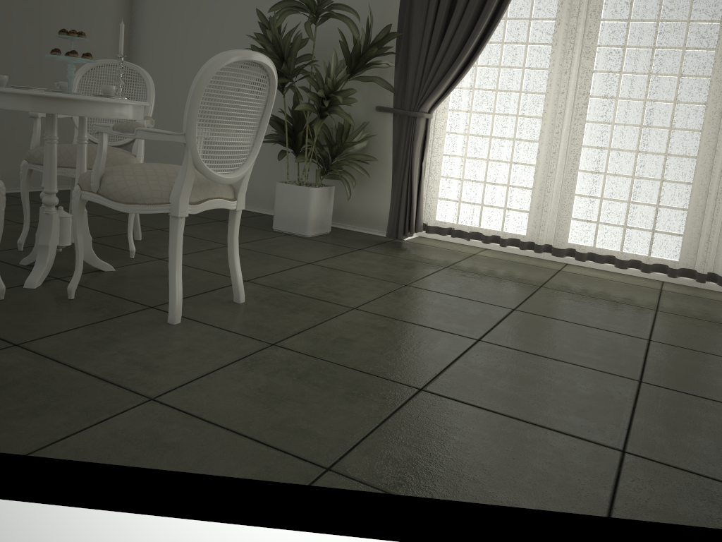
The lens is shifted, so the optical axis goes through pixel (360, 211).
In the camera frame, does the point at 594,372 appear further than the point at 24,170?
No

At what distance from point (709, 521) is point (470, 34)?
3.20 metres

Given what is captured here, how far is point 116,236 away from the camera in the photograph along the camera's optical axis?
3.83m

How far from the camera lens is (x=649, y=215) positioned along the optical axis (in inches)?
152

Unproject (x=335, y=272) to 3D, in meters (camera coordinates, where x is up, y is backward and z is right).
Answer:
(-0.34, -3.46, -0.14)

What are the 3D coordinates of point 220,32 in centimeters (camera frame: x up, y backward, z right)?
(155, -536, -121)

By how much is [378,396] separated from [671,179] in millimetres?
2724

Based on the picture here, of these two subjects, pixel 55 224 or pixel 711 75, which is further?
pixel 711 75

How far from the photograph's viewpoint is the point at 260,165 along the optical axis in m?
5.27

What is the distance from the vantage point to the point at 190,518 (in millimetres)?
1425

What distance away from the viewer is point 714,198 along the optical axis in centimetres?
364

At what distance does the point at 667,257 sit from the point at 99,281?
3.25 m

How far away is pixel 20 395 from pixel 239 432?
627 mm

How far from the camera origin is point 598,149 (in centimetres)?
390

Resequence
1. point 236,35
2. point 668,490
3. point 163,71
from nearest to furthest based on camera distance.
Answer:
1. point 668,490
2. point 236,35
3. point 163,71

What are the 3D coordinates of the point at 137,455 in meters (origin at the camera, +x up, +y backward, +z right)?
(-0.58, -1.48, -0.53)

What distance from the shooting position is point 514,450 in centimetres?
168

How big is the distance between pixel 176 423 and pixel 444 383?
2.90 feet

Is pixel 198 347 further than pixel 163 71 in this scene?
No

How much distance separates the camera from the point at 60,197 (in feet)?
16.5

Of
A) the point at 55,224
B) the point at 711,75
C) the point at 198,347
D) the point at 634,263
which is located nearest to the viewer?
the point at 198,347

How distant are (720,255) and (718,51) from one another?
1191 mm

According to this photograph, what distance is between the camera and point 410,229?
4.30 meters
